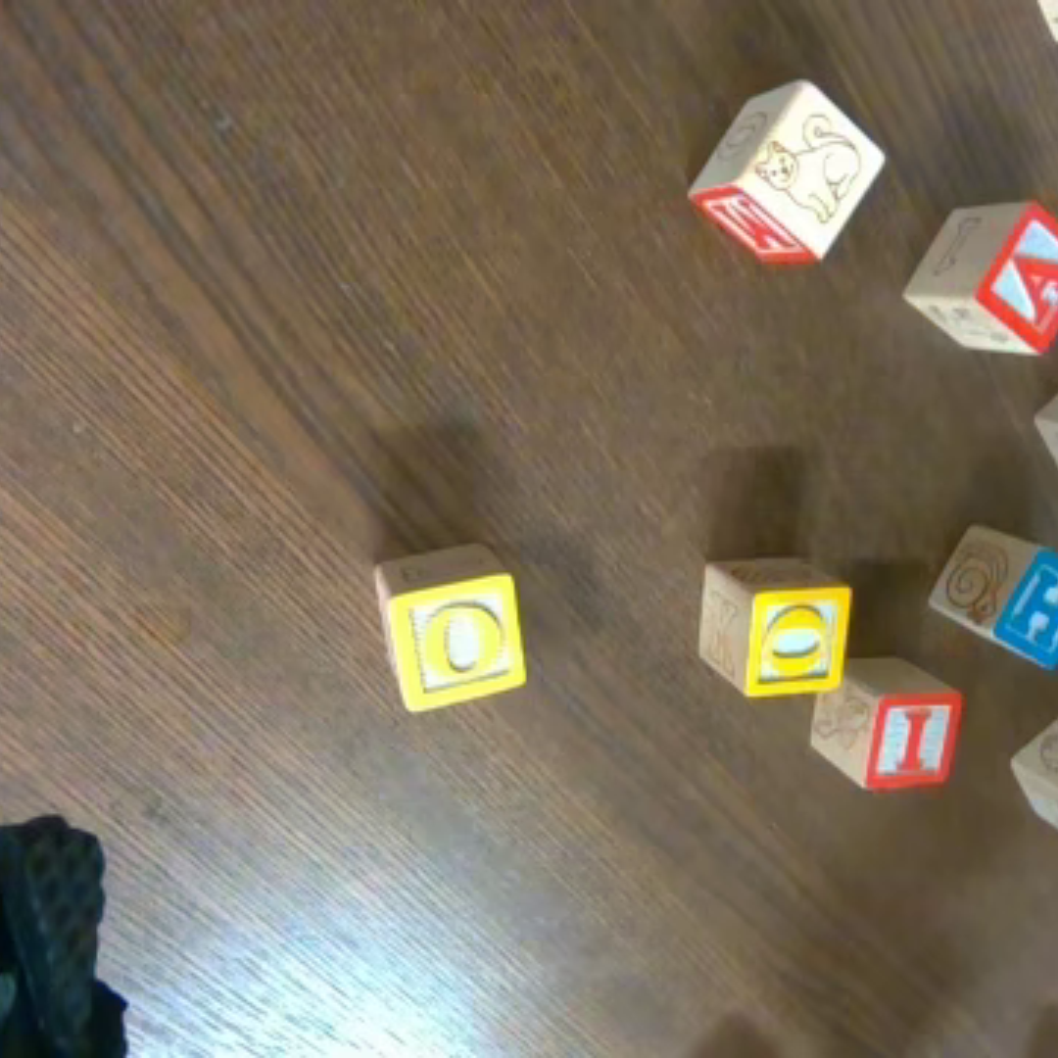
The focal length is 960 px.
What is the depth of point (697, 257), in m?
0.26
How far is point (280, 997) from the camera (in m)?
0.27
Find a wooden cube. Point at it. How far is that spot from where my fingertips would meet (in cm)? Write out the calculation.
Where the fingertips would meet: pixel (558, 869), depth ≈ 9.5 cm
Wooden cube: pixel (792, 166), depth ≈ 22.8 cm
Forward = object depth − fingertip depth = 22.8 − 9.5 = 13.3 cm
Right of the fingertips ≈ 5.5 cm
Down from the fingertips ≈ -12.1 cm
Total distance = √(forward² + right² + down²) = √(13.3² + 5.5² + (-12.1)²) = 18.8 cm
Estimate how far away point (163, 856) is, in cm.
25.2
